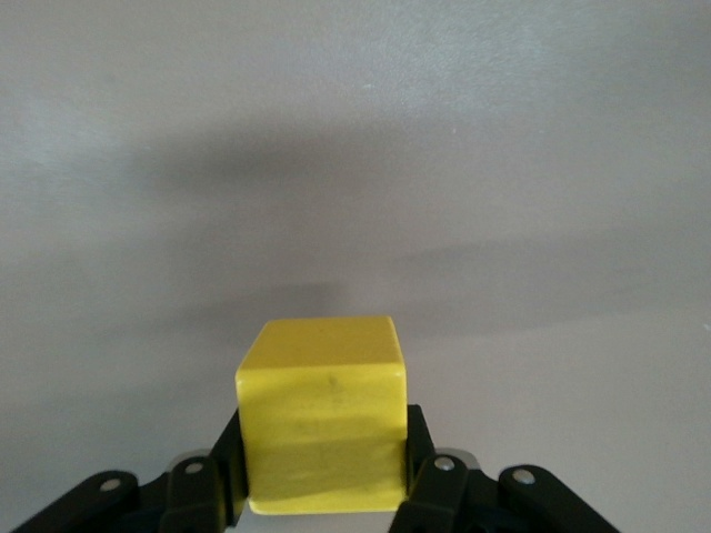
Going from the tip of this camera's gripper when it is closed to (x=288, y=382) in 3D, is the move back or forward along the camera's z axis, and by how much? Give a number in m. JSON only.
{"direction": "back", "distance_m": 0.042}

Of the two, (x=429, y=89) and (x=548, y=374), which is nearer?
(x=429, y=89)

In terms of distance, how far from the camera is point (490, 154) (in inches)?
8.12

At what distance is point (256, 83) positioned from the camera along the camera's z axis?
0.198 m

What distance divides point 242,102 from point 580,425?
0.263 meters

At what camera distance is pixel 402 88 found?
0.197 meters

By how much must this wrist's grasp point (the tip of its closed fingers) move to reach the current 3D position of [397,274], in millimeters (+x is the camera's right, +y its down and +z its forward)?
(31, -56, 65)

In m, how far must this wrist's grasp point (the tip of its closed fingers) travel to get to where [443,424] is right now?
0.121

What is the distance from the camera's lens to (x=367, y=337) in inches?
5.59

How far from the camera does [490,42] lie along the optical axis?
0.190m

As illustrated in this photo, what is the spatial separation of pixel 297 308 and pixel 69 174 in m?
0.133

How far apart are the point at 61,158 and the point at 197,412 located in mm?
159

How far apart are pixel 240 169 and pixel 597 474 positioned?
0.931 ft

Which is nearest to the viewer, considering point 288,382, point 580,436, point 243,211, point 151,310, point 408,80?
point 288,382

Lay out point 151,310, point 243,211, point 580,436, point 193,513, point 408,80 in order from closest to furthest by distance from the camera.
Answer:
point 193,513, point 408,80, point 243,211, point 151,310, point 580,436

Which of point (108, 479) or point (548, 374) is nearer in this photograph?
point (108, 479)

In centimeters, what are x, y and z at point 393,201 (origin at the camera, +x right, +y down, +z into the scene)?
(1.8, -3.3, 21.5)

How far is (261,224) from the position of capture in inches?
8.68

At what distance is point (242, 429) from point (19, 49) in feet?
0.663

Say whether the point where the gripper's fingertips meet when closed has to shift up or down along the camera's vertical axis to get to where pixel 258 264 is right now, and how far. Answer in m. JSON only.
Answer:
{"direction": "up", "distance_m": 0.062}

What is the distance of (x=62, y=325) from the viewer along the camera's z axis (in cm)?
24.3

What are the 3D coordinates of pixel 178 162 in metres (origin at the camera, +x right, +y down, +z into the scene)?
(-0.088, -0.052, 0.210)

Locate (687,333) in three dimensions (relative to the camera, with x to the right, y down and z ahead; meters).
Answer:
(0.183, 0.036, 0.236)

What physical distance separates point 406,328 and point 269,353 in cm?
12.0

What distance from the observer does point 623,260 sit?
223 mm

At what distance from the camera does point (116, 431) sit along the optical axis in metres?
0.268

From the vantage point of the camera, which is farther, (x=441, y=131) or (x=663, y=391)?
(x=663, y=391)
